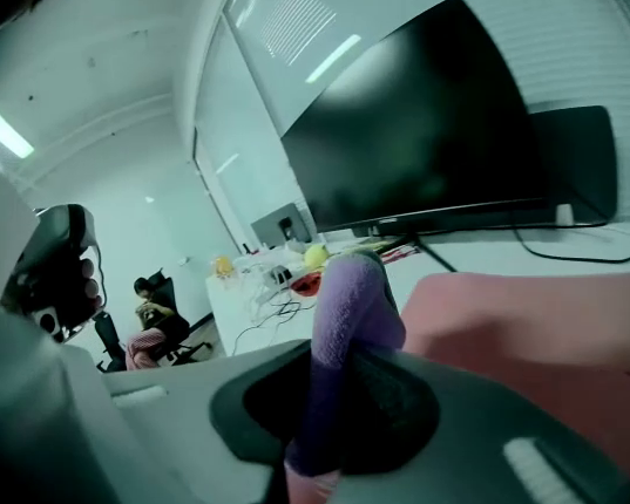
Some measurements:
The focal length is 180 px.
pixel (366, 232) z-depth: 26.6 inches
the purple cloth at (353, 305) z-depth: 3.3 inches
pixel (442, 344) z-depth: 7.5 inches
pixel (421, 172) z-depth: 11.8 inches
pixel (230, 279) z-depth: 34.4 inches
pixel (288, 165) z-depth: 34.8 inches
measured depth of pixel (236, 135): 44.2 inches
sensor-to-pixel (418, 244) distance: 17.4 inches
